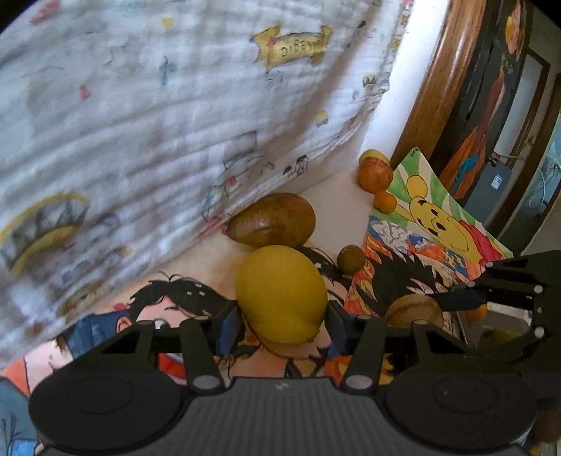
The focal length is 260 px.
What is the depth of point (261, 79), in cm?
10.7
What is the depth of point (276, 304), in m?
0.131
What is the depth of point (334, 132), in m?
0.246
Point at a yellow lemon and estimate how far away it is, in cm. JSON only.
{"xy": [281, 293], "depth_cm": 13.2}
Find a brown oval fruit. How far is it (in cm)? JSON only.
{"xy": [412, 307], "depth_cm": 17.1}
